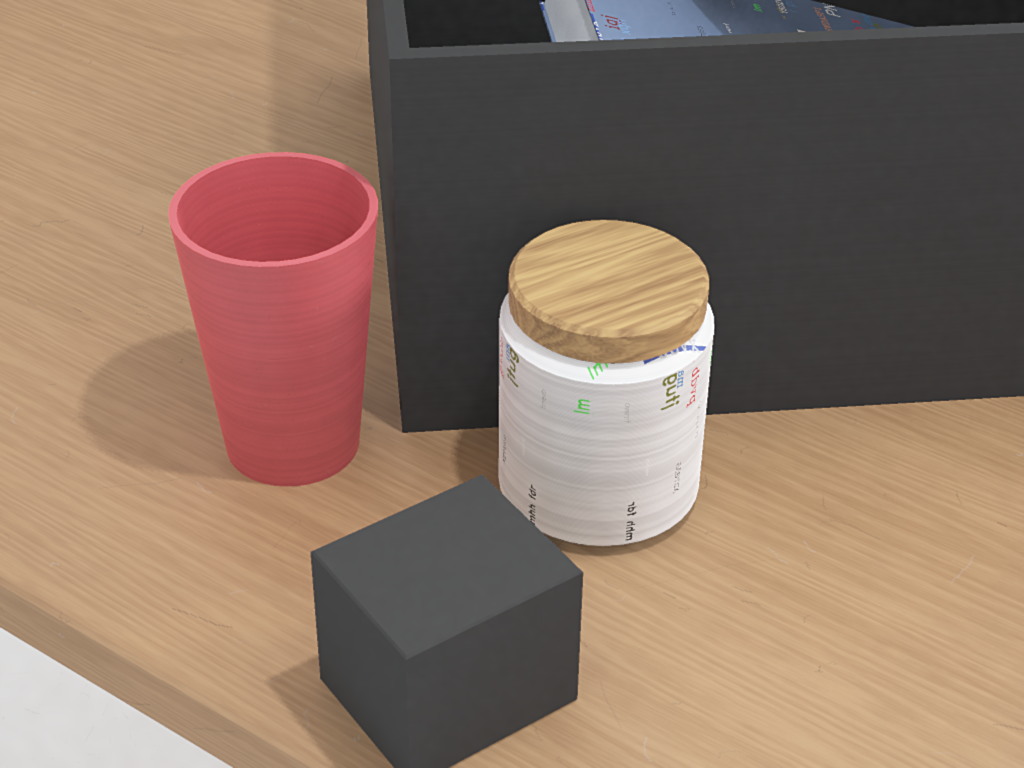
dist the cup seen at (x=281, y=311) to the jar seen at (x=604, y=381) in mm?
About 118 mm
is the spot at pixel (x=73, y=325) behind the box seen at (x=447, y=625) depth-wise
Yes
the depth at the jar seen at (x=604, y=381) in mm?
About 654 mm
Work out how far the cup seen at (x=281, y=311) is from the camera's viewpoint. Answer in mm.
About 671 mm
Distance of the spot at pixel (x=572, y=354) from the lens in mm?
About 653 mm
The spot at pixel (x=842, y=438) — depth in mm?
About 761 mm
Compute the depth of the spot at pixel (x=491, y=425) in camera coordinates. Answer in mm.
About 763 mm
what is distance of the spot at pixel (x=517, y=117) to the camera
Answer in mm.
About 675 mm
